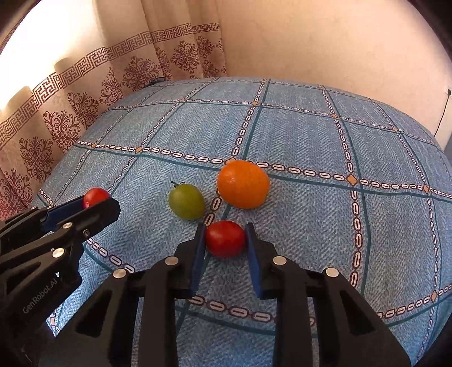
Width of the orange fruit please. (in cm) 3.9cm.
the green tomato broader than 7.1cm No.
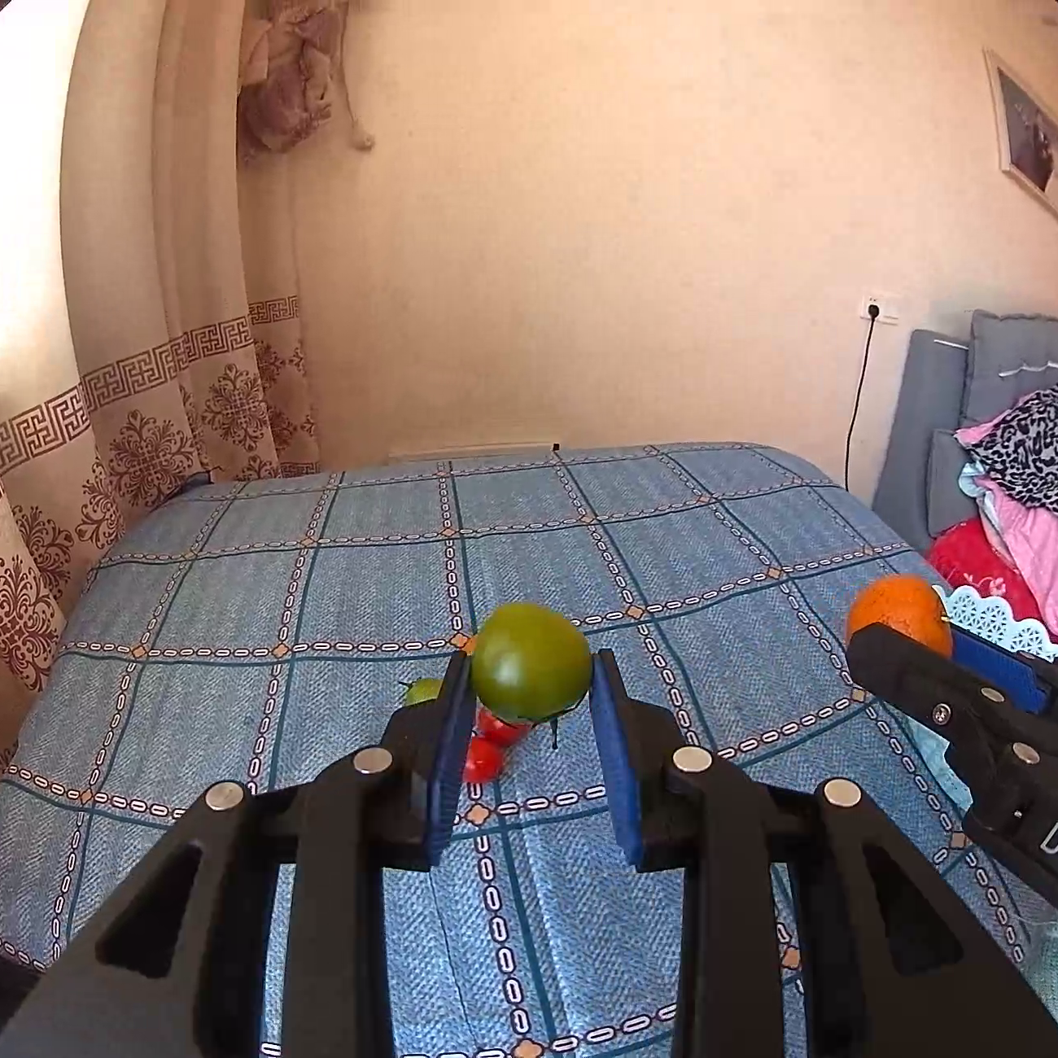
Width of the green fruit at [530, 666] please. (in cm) 2.8cm.
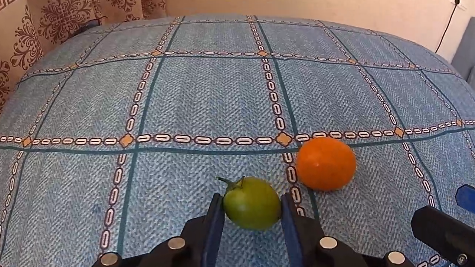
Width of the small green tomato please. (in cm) 2.9cm.
